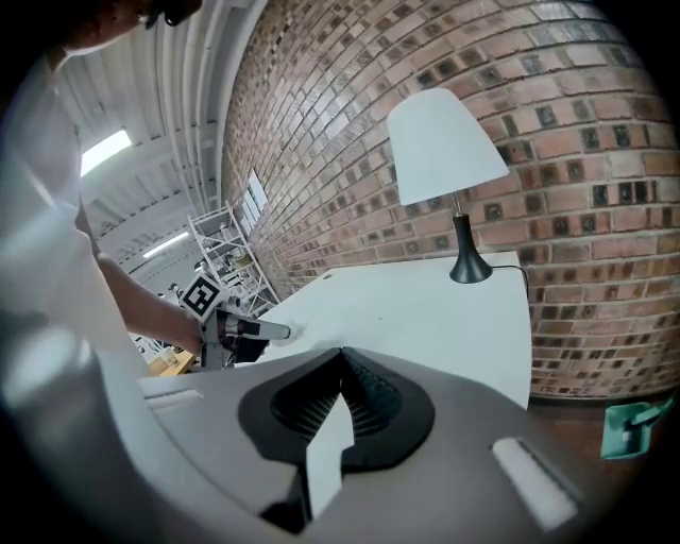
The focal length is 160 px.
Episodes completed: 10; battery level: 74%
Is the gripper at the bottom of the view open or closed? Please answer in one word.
Open
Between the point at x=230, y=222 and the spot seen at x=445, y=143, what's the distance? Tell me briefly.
Straight line: 2727 mm.
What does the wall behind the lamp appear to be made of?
The wall appears to be made of brick.
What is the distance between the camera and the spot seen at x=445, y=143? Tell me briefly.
It's 169 mm away.
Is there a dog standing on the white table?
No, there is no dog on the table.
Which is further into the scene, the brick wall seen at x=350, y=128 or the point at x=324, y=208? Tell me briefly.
The farther one is the point at x=324, y=208.
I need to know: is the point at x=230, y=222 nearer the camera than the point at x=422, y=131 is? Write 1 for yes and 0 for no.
0
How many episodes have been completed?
10 episodes have been completed.
